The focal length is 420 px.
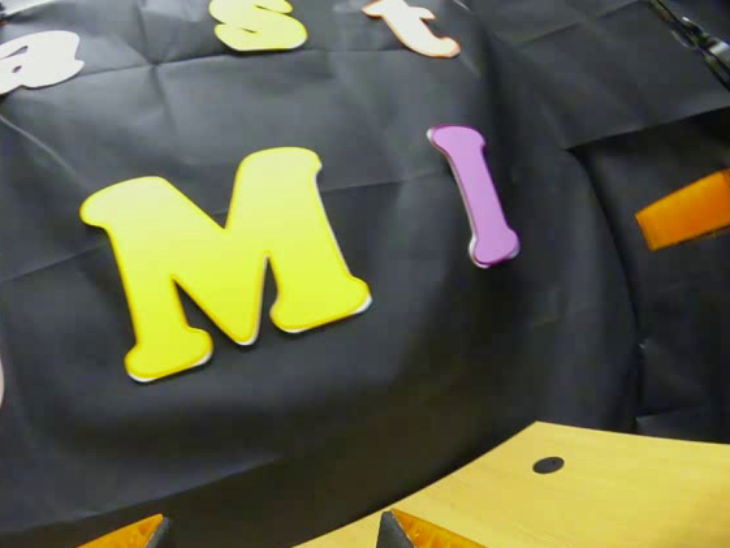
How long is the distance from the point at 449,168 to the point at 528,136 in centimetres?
29.7

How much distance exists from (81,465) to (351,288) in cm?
45.3

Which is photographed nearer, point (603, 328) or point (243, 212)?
point (243, 212)

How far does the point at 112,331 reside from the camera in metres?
0.440

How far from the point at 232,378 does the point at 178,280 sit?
15.8 centimetres

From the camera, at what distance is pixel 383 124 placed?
68.2cm

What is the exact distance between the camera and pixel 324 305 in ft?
1.820

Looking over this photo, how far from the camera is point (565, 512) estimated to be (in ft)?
1.525

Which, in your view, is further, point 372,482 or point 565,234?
point 565,234

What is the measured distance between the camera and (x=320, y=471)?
0.509 meters

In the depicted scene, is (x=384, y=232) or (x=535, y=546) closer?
(x=535, y=546)

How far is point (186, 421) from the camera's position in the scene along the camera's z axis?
446 mm

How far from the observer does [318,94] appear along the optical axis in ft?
2.116

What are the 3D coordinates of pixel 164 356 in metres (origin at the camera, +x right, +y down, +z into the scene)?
(-0.244, 0.109, 0.457)

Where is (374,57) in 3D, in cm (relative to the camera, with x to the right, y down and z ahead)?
(4.2, -48.4, 72.0)

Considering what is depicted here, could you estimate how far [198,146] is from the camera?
54.8 cm

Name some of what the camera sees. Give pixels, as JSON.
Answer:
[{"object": "pale wooden table", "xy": [661, 527]}]

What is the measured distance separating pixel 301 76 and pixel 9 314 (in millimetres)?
611
